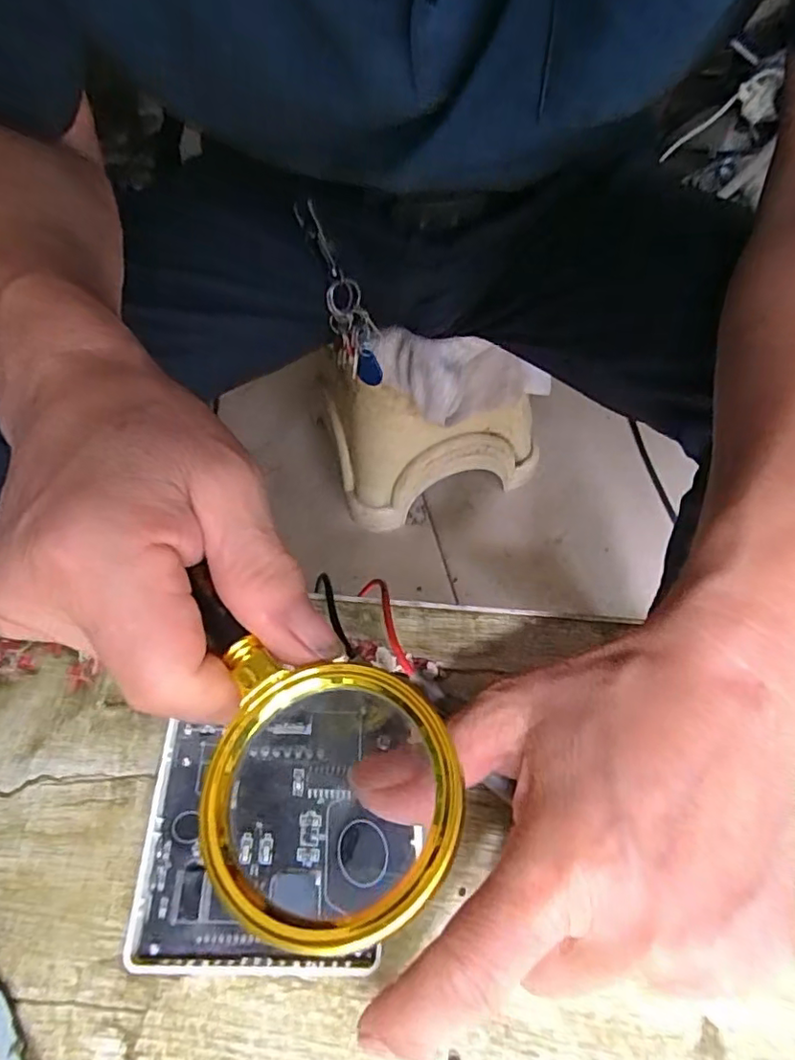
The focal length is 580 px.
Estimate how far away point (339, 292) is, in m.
0.503
